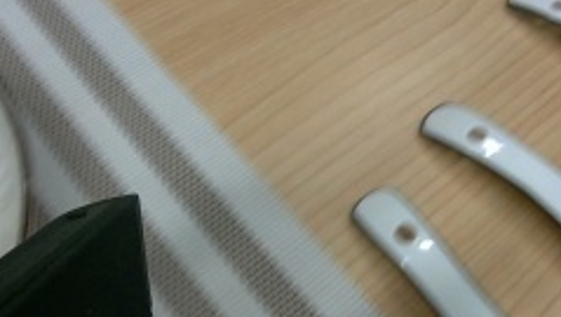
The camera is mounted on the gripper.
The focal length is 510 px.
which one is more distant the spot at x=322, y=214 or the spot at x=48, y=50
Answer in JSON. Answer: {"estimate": "spot at x=48, y=50"}
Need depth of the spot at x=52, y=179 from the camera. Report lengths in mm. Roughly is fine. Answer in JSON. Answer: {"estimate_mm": 182}
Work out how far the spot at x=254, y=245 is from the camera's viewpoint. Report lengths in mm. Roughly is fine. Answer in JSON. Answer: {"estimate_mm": 166}
